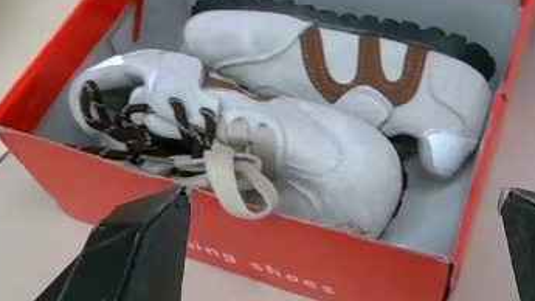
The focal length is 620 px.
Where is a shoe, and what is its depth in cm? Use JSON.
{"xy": [303, 159], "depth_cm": 25.0}
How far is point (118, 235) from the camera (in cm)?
7.8
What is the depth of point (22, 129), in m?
0.278
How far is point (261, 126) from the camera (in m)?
0.251
